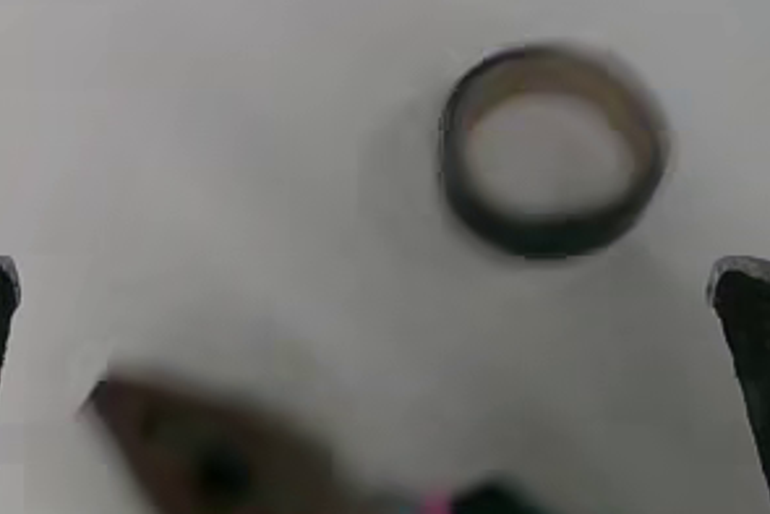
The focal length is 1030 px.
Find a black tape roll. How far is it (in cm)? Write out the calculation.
Position in the image: (539, 69)
Endpoints: (439, 152), (666, 152)
Size in pixels = 666 - 439 = 227 px
Actual size ≈ 4.2 cm
Depth = focal length · actual size / size in pixels = 1030 · 4.2 / 227 = 19.1 cm
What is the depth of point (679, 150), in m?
0.189
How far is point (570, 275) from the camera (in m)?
0.180
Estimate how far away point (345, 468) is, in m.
0.167
